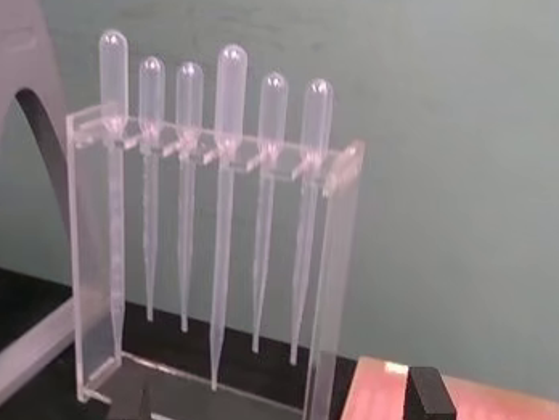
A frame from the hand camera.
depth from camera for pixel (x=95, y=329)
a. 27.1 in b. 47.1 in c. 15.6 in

c.

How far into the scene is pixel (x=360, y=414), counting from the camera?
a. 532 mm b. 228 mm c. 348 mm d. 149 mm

c.

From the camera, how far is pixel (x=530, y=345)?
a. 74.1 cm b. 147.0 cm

a.

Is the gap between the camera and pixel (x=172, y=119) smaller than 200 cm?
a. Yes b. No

a.

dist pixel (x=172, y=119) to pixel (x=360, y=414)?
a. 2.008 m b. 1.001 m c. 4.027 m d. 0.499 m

d.

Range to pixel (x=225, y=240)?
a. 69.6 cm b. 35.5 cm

b.

